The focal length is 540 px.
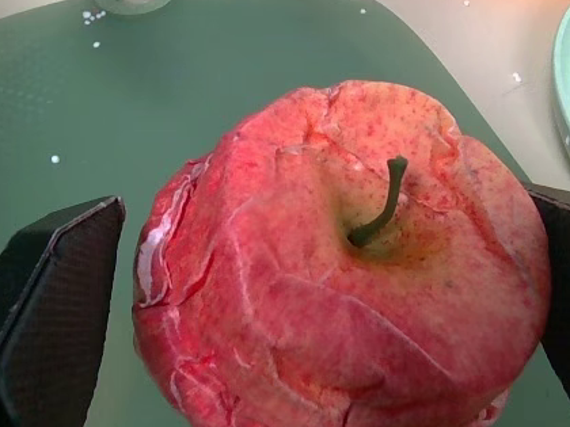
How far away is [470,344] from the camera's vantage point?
0.071 m

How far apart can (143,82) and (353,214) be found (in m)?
0.131

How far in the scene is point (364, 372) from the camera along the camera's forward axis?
6.8cm

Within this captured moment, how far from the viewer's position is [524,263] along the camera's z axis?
0.079 meters

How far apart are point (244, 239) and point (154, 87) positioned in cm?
13.2

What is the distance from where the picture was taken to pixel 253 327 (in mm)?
70

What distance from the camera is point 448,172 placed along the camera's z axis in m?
0.085

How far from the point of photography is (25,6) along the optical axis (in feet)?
0.708

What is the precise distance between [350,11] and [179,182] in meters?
0.157

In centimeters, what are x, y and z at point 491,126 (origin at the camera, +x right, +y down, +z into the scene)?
(7.3, -3.1, 19.1)

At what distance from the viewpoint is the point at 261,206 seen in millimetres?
76

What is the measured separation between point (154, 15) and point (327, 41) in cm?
7.1

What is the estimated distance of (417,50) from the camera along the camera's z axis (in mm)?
209

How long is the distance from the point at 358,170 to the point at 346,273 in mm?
21

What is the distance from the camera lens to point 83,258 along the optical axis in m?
0.076

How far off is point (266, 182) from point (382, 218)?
0.71 inches

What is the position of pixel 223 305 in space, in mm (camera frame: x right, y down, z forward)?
(-8, 12, 73)

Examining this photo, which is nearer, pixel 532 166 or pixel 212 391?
pixel 212 391

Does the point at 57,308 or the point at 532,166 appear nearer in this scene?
the point at 57,308

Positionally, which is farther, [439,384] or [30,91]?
[30,91]

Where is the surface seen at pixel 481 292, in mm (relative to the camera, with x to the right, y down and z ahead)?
(27, 11, 76)
